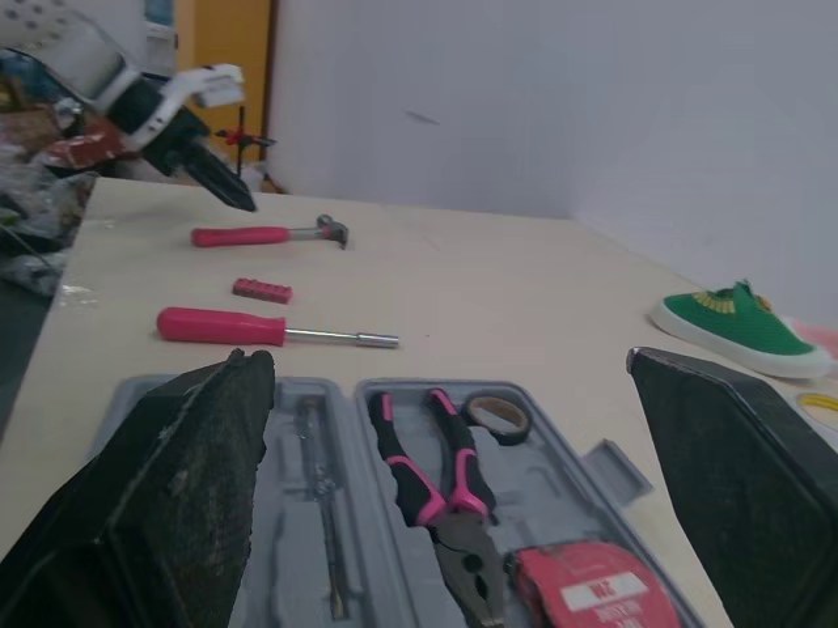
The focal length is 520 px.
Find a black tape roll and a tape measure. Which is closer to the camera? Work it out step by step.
Black tape roll: pixel (502, 408), depth ≈ 33.2 cm
Tape measure: pixel (589, 582), depth ≈ 20.9 cm
Compare the depths: 20.9 < 33.2
Closer: tape measure
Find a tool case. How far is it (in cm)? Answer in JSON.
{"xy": [557, 496], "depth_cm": 26.6}
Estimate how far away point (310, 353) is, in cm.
37.0
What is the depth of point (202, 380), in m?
0.075
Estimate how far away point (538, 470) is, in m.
0.286
